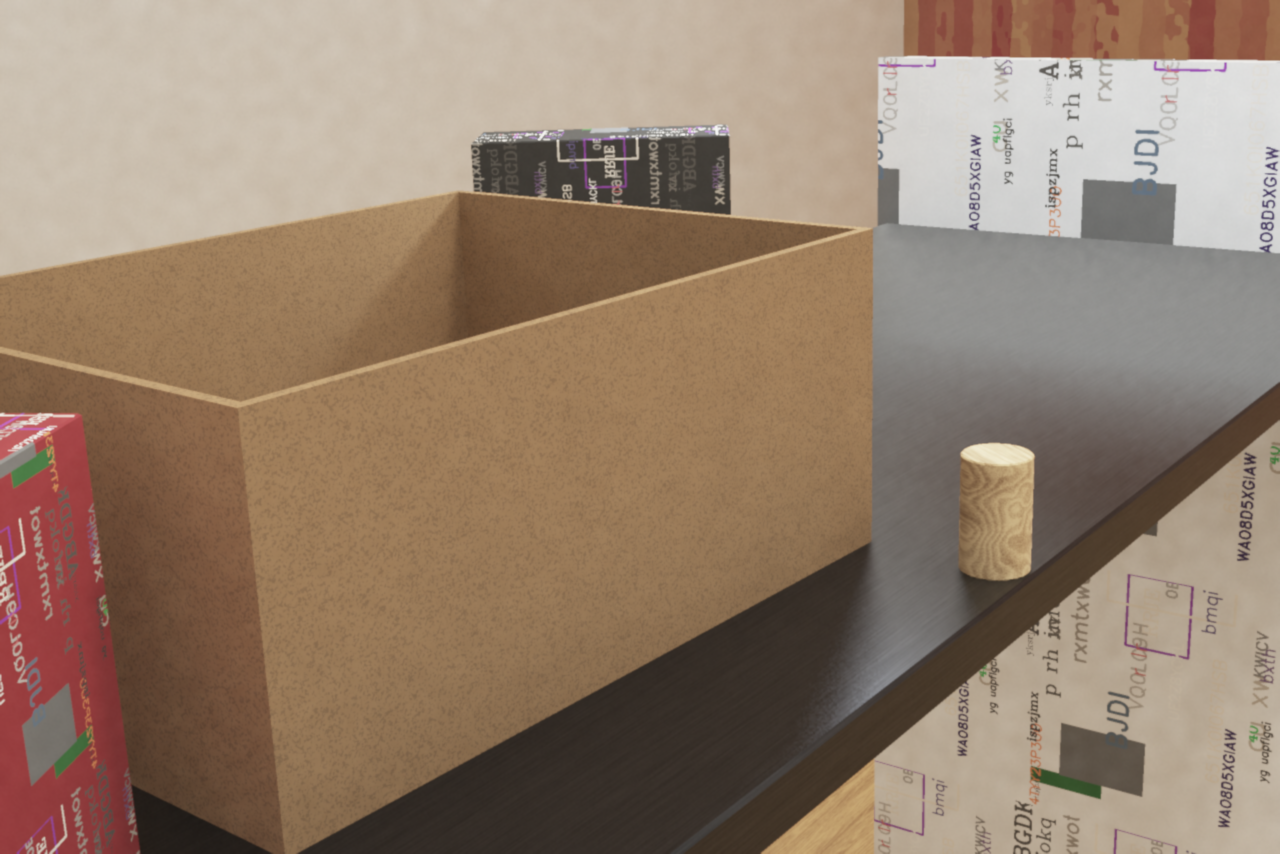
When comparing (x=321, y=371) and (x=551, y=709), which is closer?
(x=551, y=709)

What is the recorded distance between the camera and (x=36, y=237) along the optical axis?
394.4 cm

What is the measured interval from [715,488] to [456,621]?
170 millimetres

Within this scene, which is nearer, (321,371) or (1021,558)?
(1021,558)

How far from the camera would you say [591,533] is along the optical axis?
0.711 m

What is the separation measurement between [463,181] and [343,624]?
13.187 feet

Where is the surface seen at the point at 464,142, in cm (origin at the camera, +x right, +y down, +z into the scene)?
(-47.6, -77.2, 451.7)

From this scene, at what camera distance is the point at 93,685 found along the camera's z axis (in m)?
0.564

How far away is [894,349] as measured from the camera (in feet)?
4.291

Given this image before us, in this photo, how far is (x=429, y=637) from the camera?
25.35 inches

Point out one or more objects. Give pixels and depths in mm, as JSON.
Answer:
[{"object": "cylinder", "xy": [995, 511], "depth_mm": 827}]

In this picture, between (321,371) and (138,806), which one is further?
(321,371)

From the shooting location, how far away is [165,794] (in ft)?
2.123

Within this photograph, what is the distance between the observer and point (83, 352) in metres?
0.842

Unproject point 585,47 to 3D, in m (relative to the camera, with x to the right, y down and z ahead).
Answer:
(-0.153, -1.063, 4.663)

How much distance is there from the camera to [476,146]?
1.040 m

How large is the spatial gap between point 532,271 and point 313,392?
0.434 m

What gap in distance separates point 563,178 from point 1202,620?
103.8 cm
